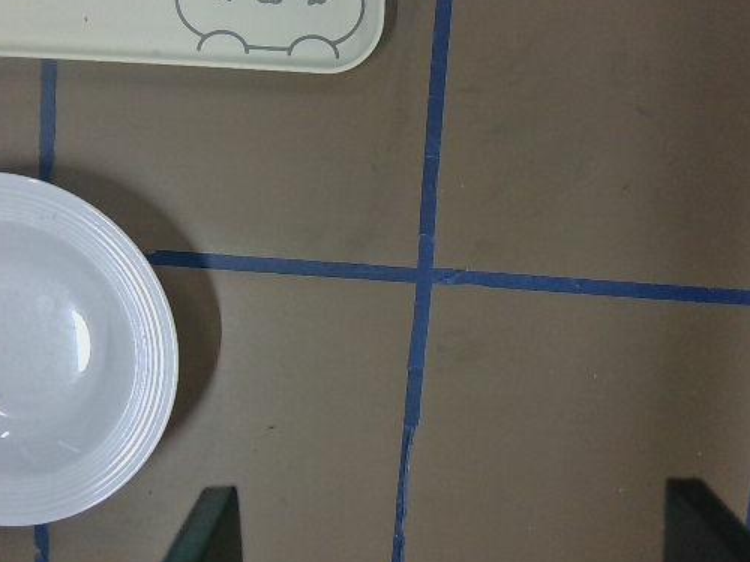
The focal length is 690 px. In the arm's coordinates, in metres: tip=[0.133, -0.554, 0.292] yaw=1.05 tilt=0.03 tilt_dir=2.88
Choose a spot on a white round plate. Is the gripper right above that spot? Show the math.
White round plate: at (44, 333)
Going straight down, the gripper lands at: (420, 308)
Error right in the image ≈ -0.243 m
Error up in the image ≈ -0.013 m
Image right, in the arm's axes = (cos(yaw), sin(yaw)) = (cos(1.05), sin(1.05)) = (0.498, 0.867)
Image up, in the arm's axes = (-sin(yaw), cos(yaw)) = (-0.867, 0.498)
Move = error right × image right + error up × image up = -0.243 × (0.498, 0.867) + (-0.013) × (-0.867, 0.498) = (-0.110, -0.217) m
Target = tip + move = (0.133, -0.554) + (-0.110, -0.217) = (0.023, -0.771) m
Length of the move = √((-0.110)² + (-0.217)²) = 0.243 m
Lined up (within 0.02 m)? 0.243 ≥ 0.02, so no
